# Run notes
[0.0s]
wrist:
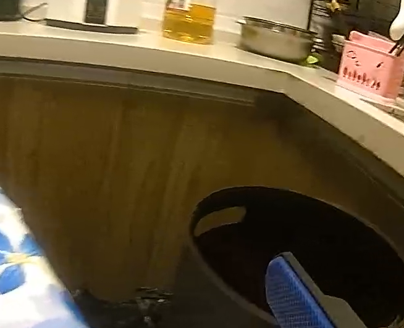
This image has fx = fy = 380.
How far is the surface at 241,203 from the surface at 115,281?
687 millimeters
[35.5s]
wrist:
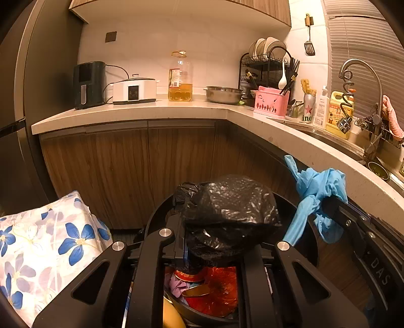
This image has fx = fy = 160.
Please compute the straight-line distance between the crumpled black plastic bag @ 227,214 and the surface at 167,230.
42 millimeters
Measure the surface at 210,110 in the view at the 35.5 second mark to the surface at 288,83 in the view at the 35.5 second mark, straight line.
361 millimeters
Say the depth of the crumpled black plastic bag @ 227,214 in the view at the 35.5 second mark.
54 millimeters
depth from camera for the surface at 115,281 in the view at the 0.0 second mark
985 millimeters
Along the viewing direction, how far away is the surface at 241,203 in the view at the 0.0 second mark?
417 millimeters
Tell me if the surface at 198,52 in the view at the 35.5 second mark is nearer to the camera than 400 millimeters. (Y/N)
N
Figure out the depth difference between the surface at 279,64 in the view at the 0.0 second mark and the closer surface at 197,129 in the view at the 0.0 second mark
154 millimeters
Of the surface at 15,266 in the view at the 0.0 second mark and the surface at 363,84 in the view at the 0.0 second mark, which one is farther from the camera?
The surface at 363,84 in the view at the 0.0 second mark
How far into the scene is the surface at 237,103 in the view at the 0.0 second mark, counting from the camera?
848 millimeters
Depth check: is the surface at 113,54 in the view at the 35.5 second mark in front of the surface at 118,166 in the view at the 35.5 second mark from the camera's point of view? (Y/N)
N
